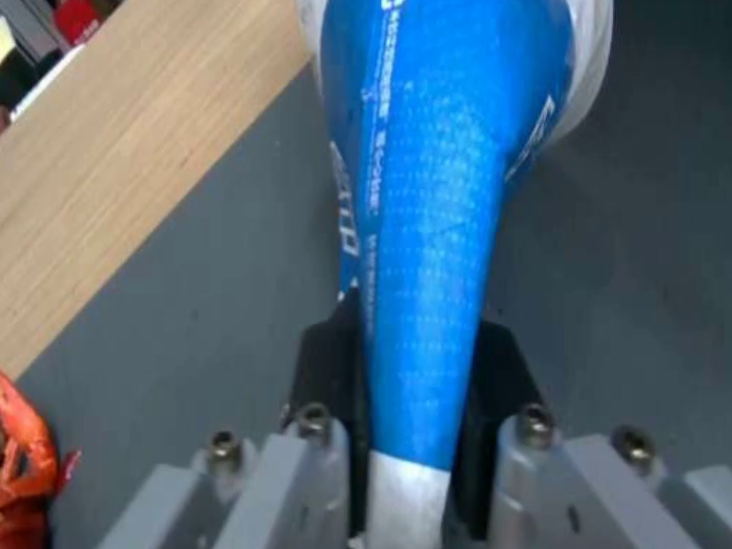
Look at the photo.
| closest to lens, the spot at pixel (393, 427) or the spot at pixel (720, 234) | spot at pixel (393, 427) |
| depth at the flattened blue paper cup seen at (440, 195) (millimeters) | 88 |
| lens-to-spot at pixel (692, 403) distance (millimeters) | 120 |
| distance camera to the spot at pixel (107, 98) (millimeters) | 342 |
| camera range to the spot at pixel (437, 180) (millimeters) | 88 |
| nearer to lens (the spot at pixel (104, 47) / the spot at pixel (303, 246)) | spot at pixel (303, 246) |
